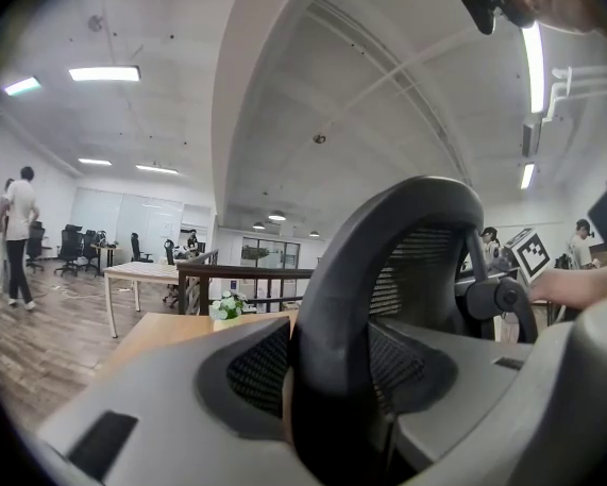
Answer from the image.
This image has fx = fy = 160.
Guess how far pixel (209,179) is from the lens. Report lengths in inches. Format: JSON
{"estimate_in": 185.4}
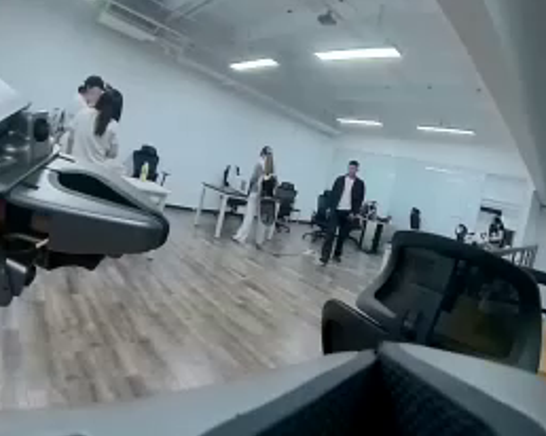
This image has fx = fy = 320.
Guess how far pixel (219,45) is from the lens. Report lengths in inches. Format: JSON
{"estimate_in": 240.7}
